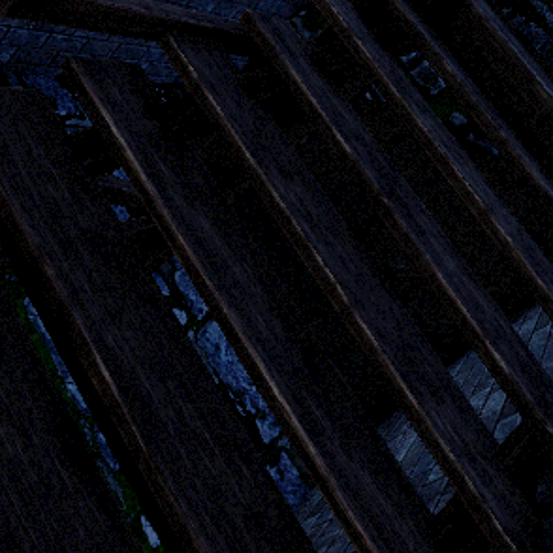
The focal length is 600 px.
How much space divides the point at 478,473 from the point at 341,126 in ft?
4.28

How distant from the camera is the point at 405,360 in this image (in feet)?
6.86

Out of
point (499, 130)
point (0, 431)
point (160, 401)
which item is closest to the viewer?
point (0, 431)

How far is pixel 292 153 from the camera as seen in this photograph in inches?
92.1

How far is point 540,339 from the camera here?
4314 mm

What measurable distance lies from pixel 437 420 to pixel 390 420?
3.26m

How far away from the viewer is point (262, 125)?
229cm

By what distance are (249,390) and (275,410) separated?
3.04 metres

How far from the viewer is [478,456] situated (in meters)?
2.09

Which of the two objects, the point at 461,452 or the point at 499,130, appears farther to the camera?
the point at 499,130

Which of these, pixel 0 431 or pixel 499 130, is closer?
pixel 0 431

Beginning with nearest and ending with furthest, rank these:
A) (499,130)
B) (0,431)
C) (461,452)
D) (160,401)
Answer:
1. (0,431)
2. (160,401)
3. (461,452)
4. (499,130)

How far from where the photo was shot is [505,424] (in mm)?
3271

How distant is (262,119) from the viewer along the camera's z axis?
231 cm

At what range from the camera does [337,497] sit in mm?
1817

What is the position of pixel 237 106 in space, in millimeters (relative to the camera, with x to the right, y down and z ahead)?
(-146, -656, 2227)

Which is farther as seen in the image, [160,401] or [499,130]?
[499,130]

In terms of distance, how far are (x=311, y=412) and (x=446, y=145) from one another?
4.22 ft

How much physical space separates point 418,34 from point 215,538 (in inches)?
85.0

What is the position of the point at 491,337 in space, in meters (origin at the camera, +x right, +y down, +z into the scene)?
(0.78, 0.21, 2.22)

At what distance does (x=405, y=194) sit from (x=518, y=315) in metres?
3.71

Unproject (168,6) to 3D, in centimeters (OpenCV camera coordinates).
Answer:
(-41, -103, 216)

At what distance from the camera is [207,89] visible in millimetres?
2130
